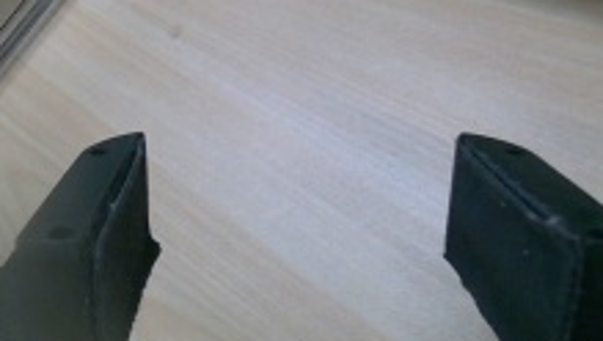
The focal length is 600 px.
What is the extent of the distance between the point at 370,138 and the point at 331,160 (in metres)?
0.01

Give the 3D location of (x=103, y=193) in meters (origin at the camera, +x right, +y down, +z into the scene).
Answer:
(-0.027, 0.003, 0.081)

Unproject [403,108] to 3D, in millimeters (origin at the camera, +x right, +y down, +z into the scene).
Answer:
(28, -17, 167)

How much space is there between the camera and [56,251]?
0.07 meters

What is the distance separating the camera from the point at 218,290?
0.17m

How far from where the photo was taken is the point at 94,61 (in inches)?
8.92

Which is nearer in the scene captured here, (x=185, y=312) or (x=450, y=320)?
(x=450, y=320)

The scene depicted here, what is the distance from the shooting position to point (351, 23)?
186 millimetres

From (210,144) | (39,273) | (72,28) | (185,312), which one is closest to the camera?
(39,273)

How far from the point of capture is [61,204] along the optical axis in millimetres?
78

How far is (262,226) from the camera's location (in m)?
0.17

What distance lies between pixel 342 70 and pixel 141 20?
0.09 m

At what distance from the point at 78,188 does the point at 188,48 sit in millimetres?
136

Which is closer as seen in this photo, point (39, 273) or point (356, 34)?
point (39, 273)

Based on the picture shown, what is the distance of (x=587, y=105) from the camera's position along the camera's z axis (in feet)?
0.49

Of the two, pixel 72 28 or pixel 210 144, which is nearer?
pixel 210 144

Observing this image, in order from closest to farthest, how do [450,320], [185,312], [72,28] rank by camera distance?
[450,320], [185,312], [72,28]

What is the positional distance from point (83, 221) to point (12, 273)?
10mm

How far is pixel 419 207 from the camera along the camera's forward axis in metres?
0.15

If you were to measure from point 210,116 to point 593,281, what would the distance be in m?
0.14

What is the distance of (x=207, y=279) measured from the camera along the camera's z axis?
0.551 feet

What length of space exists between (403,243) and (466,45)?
0.192 feet

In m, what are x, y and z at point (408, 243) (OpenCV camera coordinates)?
(0.026, 0.018, 0.151)
